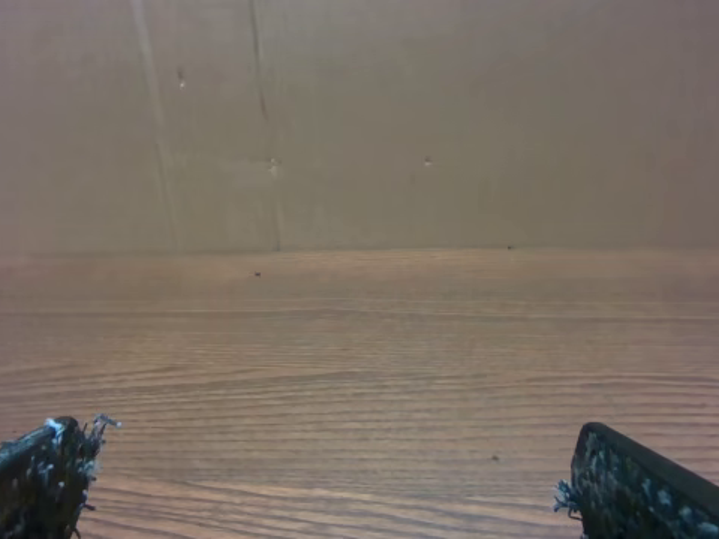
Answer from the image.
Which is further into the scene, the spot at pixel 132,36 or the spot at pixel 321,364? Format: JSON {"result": "spot at pixel 132,36"}
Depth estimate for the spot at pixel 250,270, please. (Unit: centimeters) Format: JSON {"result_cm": 60.3}
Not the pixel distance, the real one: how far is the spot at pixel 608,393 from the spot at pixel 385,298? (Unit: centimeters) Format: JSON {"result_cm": 22.5}
